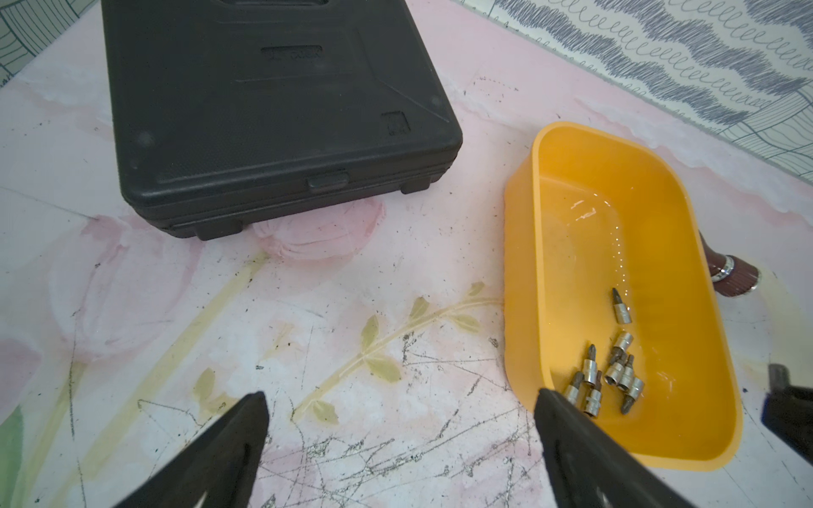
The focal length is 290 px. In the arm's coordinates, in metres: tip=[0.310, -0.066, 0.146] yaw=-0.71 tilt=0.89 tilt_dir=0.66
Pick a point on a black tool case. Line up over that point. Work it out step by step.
Black tool case: pixel (280, 104)
Going straight down, the gripper lands at: (361, 390)
Offset right in the picture ≈ -0.070 m
Offset up in the picture ≈ 0.169 m
Picture right, in the arm's axes = (cos(yaw), sin(yaw)) = (cos(-0.71), sin(-0.71)) = (0.758, -0.652)
Picture up, in the arm's axes = (-sin(yaw), cos(yaw)) = (0.652, 0.758)
Move = offset right × picture right + offset up × picture up = -0.070 × (0.758, -0.652) + 0.169 × (0.652, 0.758) = (0.057, 0.174) m
Target = tip + move = (0.310, -0.066) + (0.057, 0.174) = (0.367, 0.108) m
Distance to move = √(0.057² + 0.174²) = 0.183 m
Lined up already (within 0.02 m)? 0.183 ≥ 0.02, so no
